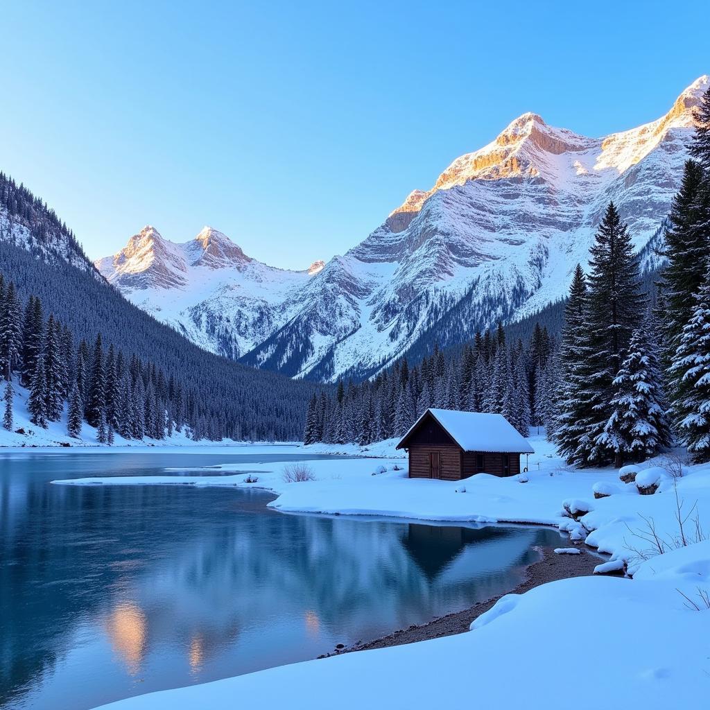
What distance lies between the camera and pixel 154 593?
603 inches

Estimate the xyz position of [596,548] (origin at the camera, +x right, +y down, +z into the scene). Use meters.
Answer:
(9.05, 7.26, 20.14)

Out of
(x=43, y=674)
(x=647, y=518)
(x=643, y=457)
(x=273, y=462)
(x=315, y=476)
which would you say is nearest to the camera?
(x=43, y=674)

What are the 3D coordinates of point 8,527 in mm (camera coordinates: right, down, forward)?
(-16144, 8032, 25062)

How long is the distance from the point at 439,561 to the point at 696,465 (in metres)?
17.2

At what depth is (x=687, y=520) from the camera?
16.7 m

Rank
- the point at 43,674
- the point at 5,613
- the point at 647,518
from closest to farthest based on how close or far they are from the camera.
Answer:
the point at 43,674 < the point at 5,613 < the point at 647,518

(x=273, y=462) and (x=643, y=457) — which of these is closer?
(x=643, y=457)

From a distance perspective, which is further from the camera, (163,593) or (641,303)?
(641,303)

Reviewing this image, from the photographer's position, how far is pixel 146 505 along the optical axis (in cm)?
3278

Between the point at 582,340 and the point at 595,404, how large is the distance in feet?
16.0

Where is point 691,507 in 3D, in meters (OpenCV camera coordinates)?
(11.07, 5.01, 17.69)

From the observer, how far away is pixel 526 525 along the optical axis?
2675 centimetres

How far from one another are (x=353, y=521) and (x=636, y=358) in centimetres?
2237

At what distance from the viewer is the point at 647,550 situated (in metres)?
15.5

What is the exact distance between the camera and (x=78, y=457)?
72.4m

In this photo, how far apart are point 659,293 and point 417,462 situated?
2220cm

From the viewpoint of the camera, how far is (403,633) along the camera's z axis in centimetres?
1189

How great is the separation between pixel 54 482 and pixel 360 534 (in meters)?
28.7

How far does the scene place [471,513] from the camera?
1139 inches

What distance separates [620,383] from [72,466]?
5252 centimetres

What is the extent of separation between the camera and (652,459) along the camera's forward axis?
34188mm

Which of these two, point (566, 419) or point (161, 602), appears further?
point (566, 419)
